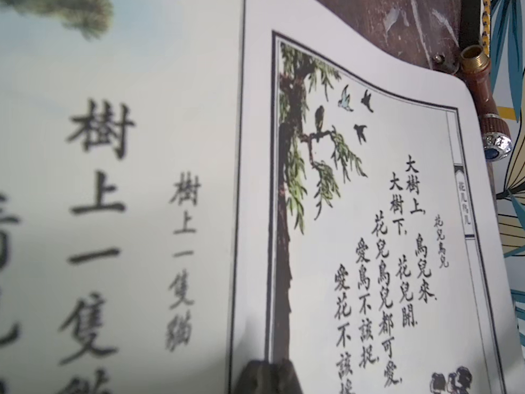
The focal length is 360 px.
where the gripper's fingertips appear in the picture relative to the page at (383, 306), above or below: below
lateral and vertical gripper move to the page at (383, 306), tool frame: 4.6 centimeters right, then 2.2 centimeters down
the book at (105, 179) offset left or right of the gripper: 3.1 centimeters left
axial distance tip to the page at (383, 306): 4.2 centimeters
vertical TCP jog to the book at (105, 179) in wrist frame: 5.6 centimeters up
